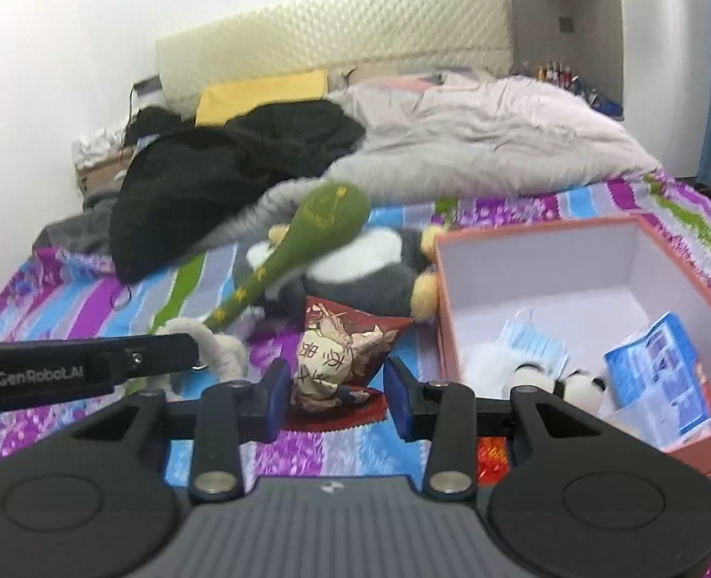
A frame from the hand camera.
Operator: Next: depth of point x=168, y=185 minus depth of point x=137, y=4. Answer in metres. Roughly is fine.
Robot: About -0.8 m.
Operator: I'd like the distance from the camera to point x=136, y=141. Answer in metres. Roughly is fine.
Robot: About 1.6 m.
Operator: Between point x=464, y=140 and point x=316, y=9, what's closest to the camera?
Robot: Point x=464, y=140.
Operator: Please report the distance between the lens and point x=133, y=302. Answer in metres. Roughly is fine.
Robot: About 0.7 m.
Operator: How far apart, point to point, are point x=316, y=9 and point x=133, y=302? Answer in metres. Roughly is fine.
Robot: About 1.7 m.
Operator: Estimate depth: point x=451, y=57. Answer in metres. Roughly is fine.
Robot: About 1.7 m.
